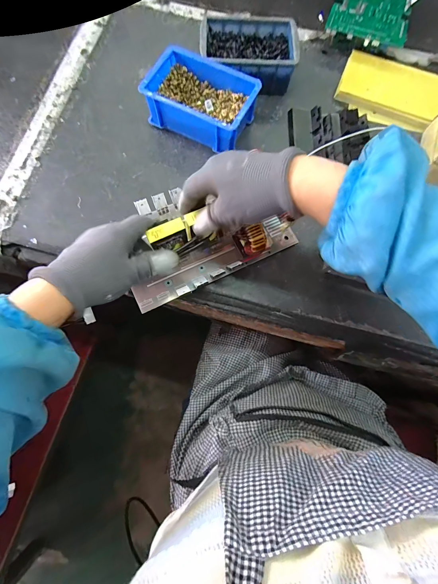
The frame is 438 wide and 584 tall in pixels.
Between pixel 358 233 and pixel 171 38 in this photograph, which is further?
pixel 171 38

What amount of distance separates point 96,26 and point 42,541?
1409 mm

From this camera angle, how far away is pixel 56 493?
0.896m

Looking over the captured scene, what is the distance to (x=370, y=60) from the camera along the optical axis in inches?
19.01

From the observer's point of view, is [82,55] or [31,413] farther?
[82,55]

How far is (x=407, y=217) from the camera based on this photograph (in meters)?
0.188

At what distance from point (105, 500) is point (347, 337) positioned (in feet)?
3.607

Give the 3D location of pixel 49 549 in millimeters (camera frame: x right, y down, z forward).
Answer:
(-570, 864, 924)

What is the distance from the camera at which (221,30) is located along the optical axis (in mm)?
442

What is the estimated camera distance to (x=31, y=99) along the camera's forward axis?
17.65 inches

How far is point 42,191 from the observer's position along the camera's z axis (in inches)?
15.55

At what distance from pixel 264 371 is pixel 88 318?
0.972 feet

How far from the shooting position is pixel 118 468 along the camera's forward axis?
100.6cm

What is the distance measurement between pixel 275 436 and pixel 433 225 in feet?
0.999

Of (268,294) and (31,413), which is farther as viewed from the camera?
(268,294)

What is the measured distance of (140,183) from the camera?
1.327ft

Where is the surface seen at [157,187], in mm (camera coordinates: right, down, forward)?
(-91, -153, 404)

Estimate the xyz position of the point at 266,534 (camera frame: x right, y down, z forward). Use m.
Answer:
(0.030, 0.153, 0.174)

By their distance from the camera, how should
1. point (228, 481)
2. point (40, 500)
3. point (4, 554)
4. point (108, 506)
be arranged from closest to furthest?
point (228, 481) < point (4, 554) < point (40, 500) < point (108, 506)

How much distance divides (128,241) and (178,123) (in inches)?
9.32

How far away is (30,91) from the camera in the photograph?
45.2 cm

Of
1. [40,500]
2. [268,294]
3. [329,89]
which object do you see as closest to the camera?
[268,294]

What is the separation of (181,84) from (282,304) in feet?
1.202
